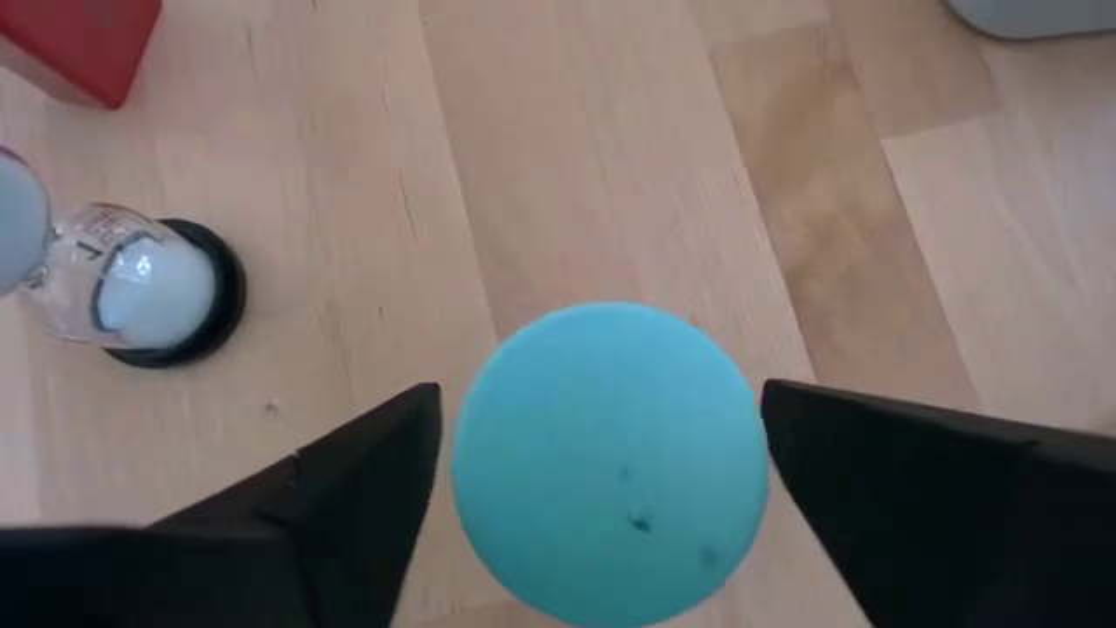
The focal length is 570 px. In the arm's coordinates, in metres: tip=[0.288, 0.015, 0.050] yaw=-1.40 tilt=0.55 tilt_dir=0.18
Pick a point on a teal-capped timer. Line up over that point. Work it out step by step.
Teal-capped timer: at (611, 447)
Spot straight below the gripper: (612, 410)
Offset right in the image ≈ -0.003 m
Offset up in the image ≈ -0.006 m
Image right, in the arm's axes = (cos(yaw), sin(yaw)) = (cos(-1.40), sin(-1.40)) = (0.170, -0.985)
Image up, in the arm's axes = (-sin(yaw), cos(yaw)) = (0.985, 0.170)
Move = offset right × image right + offset up × image up = -0.003 × (0.170, -0.985) + (-0.006) × (0.985, 0.170) = (-0.006, 0.002) m
Goal = tip + move = (0.288, 0.015) + (-0.006, 0.002) = (0.282, 0.017) m
Length of the move = √((-0.006)² + 0.002²) = 0.006 m
Lined up before the move (within 0.02 m)? 0.006 < 0.02, so yes
